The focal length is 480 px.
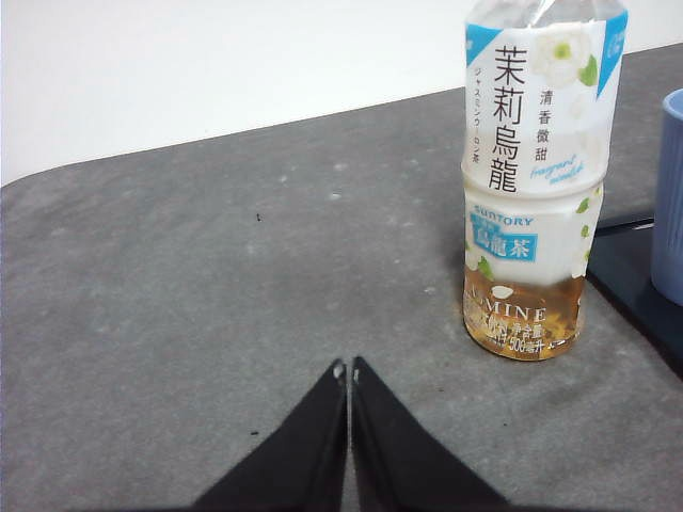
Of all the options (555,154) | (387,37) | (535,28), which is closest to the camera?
(535,28)

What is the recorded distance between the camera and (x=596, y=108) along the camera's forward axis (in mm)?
199

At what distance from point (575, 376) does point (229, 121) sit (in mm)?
557

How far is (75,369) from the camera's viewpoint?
0.31m

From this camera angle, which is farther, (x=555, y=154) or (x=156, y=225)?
(x=156, y=225)

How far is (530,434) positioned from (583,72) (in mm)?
161

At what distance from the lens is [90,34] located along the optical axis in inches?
23.11

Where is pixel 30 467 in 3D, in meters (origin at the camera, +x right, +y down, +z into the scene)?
(-0.167, 0.111, 0.253)

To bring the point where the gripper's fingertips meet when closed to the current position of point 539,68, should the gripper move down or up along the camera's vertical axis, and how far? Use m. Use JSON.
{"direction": "up", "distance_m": 0.102}

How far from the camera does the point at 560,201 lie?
220 millimetres

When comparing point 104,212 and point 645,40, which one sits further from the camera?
point 645,40

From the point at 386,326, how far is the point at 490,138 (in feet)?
0.46

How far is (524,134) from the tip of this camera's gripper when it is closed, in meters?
0.14

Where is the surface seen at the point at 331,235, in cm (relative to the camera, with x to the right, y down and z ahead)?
(-1.5, -1.8, 40.8)

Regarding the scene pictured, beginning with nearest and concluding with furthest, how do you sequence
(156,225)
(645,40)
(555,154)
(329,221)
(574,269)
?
1. (555,154)
2. (574,269)
3. (329,221)
4. (156,225)
5. (645,40)

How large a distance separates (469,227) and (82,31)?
56.8cm

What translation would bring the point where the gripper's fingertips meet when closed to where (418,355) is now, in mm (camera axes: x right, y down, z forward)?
(39, 28, 159)

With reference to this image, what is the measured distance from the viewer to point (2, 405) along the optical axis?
0.29 m

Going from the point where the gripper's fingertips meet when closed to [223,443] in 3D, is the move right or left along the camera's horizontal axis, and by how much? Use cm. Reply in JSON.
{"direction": "left", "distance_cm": 6.6}

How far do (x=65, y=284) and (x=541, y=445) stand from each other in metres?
0.37

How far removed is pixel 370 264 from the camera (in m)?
0.36

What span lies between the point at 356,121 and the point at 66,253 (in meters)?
0.38

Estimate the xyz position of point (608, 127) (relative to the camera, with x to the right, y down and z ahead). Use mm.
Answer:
(111, -55, 208)

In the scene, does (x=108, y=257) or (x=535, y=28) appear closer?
(x=535, y=28)

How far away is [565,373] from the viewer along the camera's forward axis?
258 mm

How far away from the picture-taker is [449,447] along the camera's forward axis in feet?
0.76

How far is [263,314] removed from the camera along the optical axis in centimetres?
33.3
